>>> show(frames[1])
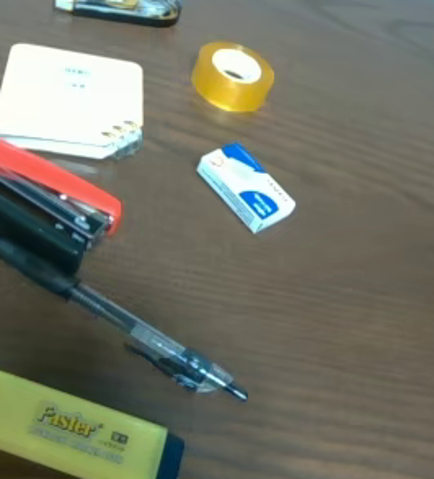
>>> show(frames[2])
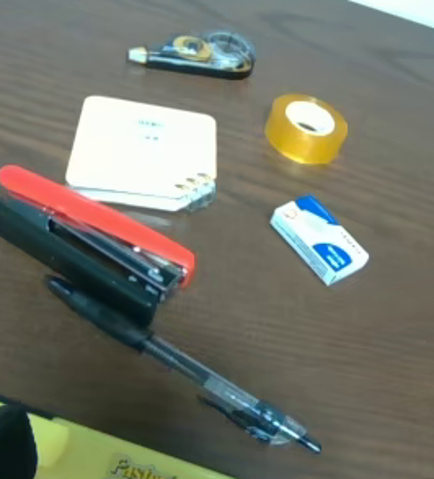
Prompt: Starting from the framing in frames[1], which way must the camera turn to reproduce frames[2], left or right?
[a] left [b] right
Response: a

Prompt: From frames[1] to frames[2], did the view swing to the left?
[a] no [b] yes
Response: b

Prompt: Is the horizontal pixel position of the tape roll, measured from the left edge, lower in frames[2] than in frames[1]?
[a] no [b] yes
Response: a

